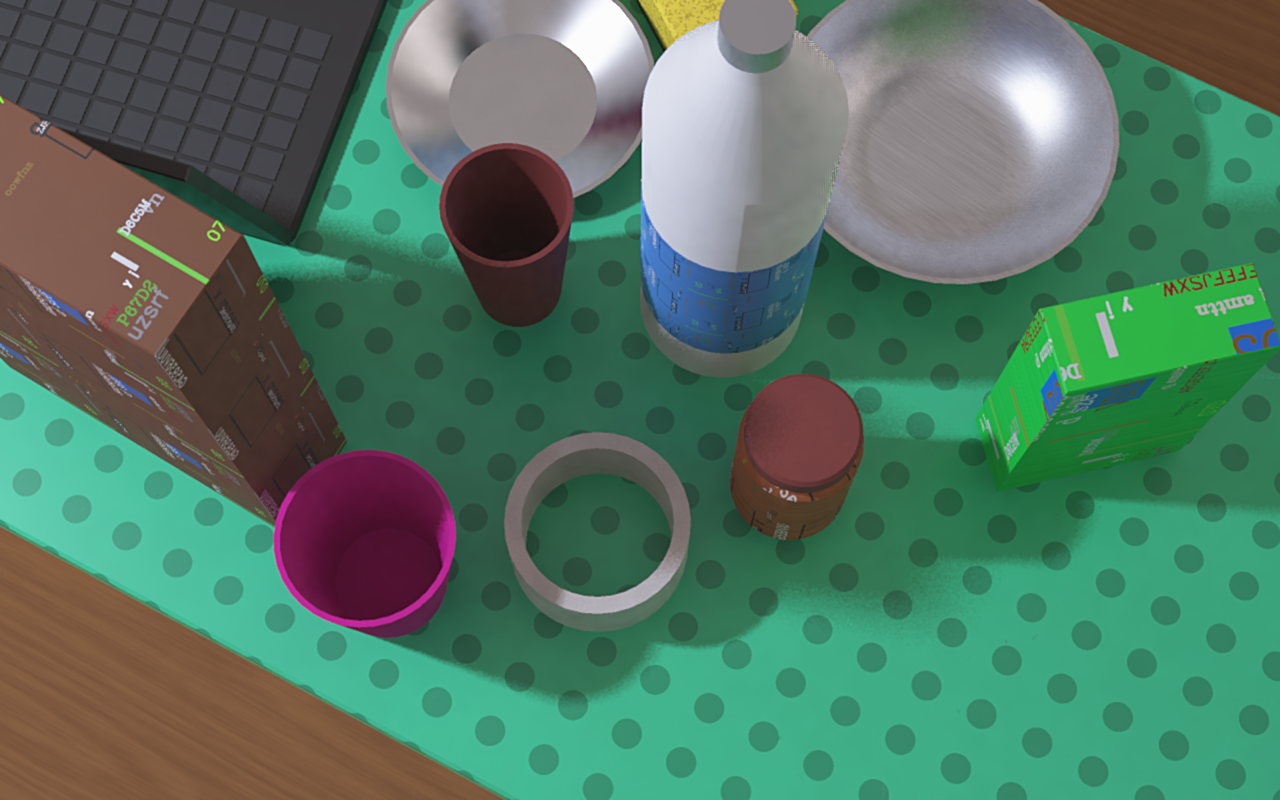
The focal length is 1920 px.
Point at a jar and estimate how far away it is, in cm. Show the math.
Pixel: (796, 456)
Edge pixels: (738, 433), (853, 479)
Apparent span = sqrt((853 - 738)**2 + (479 - 433)**2) = 124 px
True span ~ 6.1 cm
Depth = focal length * true span / apparent span = 1920 * 6.1 / 124 = 94.5 cm
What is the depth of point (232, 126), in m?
1.057
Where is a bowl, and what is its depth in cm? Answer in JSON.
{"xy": [966, 135], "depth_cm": 106.8}
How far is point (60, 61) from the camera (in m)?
1.069
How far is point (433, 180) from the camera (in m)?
1.036
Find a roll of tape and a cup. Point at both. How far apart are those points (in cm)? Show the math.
Roll of tape: pixel (581, 463), depth ~ 99.0 cm
Cup: pixel (510, 225), depth ~ 101.9 cm
Difference across the image ~ 13.1 cm
Depth difference = 101.9 - 99.0 = 2.9 cm
Total distance = sqrt(difference across the image**2 + depth difference**2) = sqrt(13.1**2 + 2.9**2) = 13.4 cm
